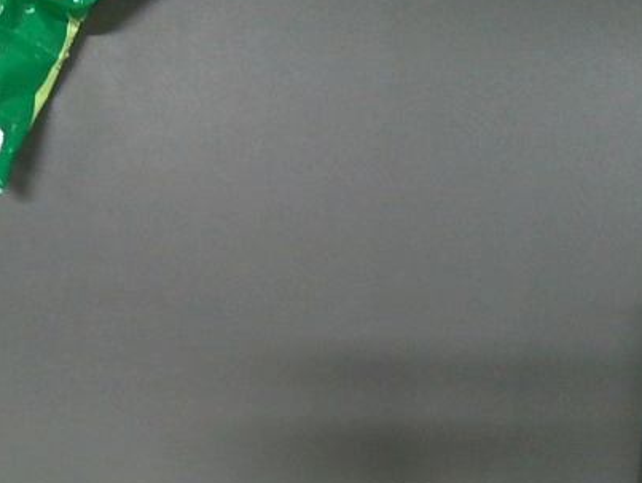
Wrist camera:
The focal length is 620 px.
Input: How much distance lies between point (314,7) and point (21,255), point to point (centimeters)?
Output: About 31.1 cm.
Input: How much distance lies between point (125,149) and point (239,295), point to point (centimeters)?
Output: About 15.2 cm.
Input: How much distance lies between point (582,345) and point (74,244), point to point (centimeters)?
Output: About 43.6 cm.
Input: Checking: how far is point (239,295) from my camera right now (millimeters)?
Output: About 513 mm.
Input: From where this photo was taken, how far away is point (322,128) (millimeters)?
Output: About 507 mm.
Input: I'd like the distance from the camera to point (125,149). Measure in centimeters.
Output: About 49.5 cm.
